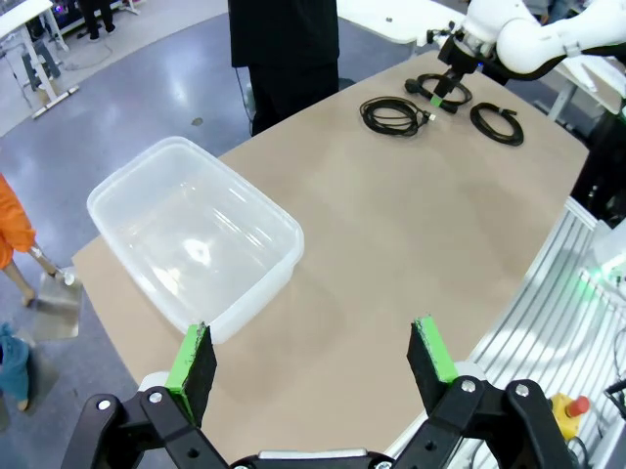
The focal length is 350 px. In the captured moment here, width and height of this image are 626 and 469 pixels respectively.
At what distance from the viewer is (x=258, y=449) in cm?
41.7

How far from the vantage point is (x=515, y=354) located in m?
0.64

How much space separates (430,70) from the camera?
933 millimetres

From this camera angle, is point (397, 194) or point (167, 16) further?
point (167, 16)

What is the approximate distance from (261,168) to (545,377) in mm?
741

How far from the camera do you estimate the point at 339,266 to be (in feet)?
1.89

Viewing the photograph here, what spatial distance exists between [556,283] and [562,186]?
0.783 ft

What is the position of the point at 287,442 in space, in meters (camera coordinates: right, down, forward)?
(-0.035, 0.270, 0.425)

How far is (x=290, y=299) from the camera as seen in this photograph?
1.773ft

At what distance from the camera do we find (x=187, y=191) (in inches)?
25.01

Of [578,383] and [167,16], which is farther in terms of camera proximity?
[167,16]

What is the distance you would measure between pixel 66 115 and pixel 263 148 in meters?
2.52

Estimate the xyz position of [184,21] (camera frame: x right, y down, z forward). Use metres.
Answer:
(-1.368, -2.338, 3.102)

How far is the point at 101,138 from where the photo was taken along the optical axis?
6.727ft

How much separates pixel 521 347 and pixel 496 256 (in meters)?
0.23

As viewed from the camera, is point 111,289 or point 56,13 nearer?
point 111,289

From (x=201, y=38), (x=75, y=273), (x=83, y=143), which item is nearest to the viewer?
(x=75, y=273)

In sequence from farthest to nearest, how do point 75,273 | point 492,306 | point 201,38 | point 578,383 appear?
point 201,38 → point 75,273 → point 578,383 → point 492,306

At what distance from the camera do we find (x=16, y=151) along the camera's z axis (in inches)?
79.58

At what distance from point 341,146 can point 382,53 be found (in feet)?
7.66

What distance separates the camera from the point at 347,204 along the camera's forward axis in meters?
0.64

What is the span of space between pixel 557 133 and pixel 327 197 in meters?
0.73

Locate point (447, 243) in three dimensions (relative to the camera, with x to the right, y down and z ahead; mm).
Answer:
(240, 5, 605)
